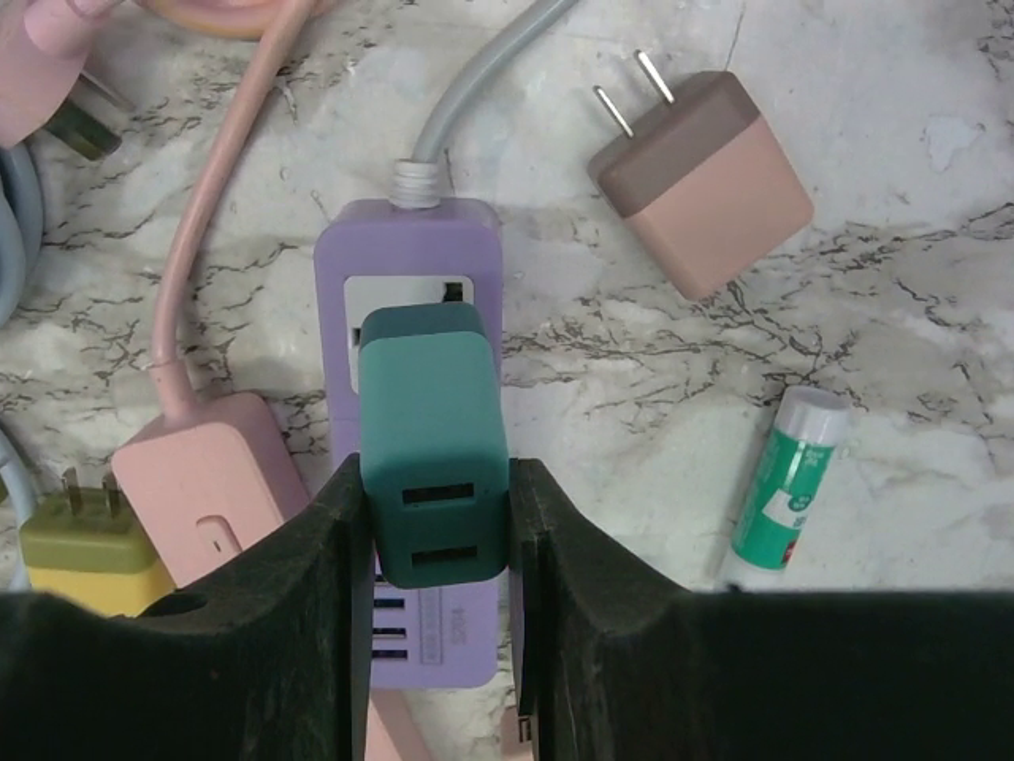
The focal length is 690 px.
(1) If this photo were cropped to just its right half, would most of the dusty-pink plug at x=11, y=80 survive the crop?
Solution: no
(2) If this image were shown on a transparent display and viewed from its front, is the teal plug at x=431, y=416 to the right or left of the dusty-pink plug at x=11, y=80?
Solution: right
